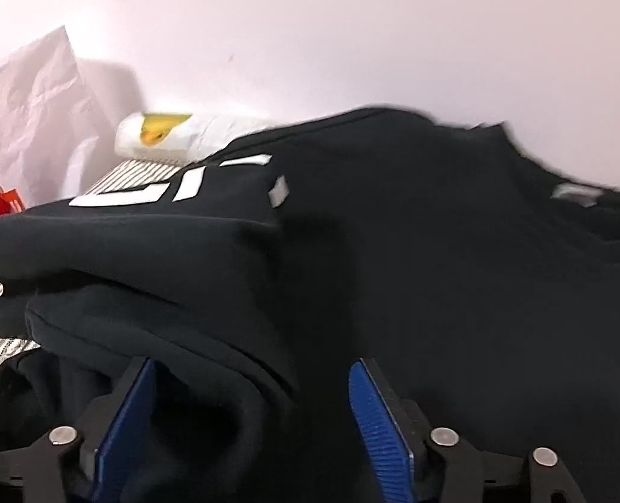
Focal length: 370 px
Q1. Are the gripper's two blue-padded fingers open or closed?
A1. The gripper is open, with its fingers apart.

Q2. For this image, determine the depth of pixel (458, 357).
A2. 17.5 cm

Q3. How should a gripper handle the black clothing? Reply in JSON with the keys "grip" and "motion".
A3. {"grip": "pinch a fold or edge of the fabric gently but firmly", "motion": "lift slowly so it does not snag or drag nearby items"}

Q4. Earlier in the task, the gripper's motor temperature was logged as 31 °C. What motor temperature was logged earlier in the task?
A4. The motor temperature logged earlier was 31 °C.

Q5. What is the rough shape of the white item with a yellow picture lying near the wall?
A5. It is roughly cylindrical, like a roll or tube.

